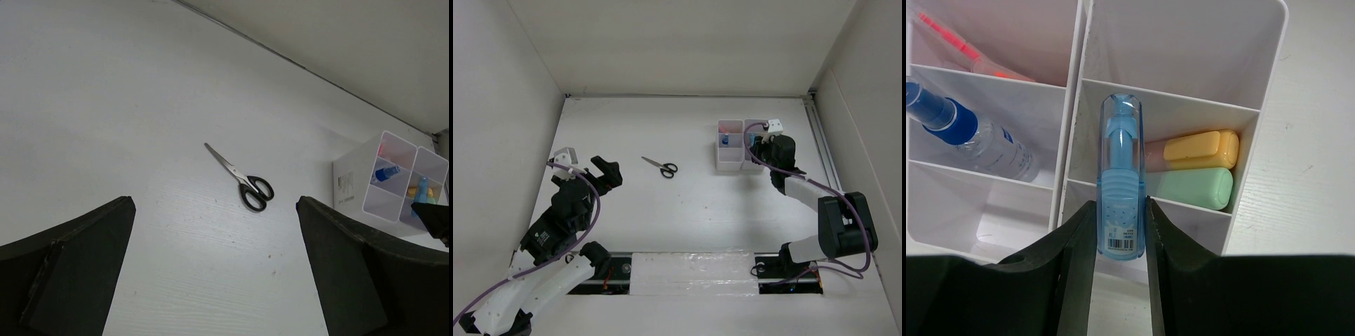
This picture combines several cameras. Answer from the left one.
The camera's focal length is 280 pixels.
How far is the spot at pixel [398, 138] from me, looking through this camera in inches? 20.5 inches
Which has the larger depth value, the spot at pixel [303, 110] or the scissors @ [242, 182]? the spot at pixel [303, 110]
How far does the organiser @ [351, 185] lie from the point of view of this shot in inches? 21.2 inches
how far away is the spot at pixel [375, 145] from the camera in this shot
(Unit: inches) 20.3 inches
